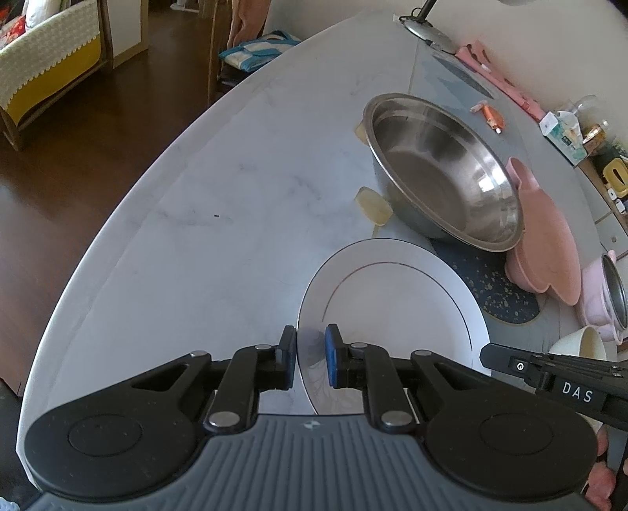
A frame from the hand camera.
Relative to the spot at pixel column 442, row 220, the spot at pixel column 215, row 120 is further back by five centimetres.
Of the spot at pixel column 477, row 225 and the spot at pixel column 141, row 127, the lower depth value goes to the spot at pixel column 477, row 225.
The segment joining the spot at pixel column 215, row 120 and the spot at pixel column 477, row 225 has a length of twenty-nine centimetres.
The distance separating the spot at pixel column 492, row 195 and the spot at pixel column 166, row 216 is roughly thirty-two centimetres.
